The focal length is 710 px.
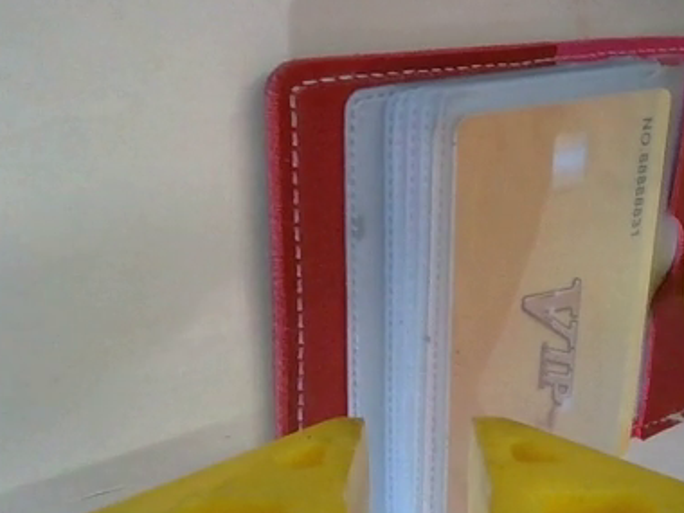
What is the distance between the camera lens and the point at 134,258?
4.07 inches

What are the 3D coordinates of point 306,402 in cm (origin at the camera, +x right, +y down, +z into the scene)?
(-0.5, 2.3, 11.8)

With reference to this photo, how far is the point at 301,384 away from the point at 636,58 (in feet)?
0.297

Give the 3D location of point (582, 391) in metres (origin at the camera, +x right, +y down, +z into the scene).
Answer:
(0.049, 0.027, 0.143)

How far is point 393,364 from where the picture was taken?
11.8 centimetres

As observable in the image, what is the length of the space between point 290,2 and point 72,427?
69 mm

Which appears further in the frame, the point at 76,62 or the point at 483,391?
the point at 483,391

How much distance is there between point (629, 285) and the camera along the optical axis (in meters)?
0.141

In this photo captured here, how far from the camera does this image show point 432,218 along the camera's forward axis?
10.9 cm

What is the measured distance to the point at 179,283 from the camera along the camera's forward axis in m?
0.108

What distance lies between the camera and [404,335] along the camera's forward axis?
0.116 m

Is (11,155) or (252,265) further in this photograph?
(252,265)

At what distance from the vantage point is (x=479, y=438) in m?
0.085

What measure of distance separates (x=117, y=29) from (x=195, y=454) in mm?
68

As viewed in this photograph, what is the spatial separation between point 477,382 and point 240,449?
1.65 inches

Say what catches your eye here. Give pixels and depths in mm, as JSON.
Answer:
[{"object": "beige-orange credit card", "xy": [549, 281], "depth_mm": 126}]

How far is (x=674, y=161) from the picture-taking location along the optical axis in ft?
0.476
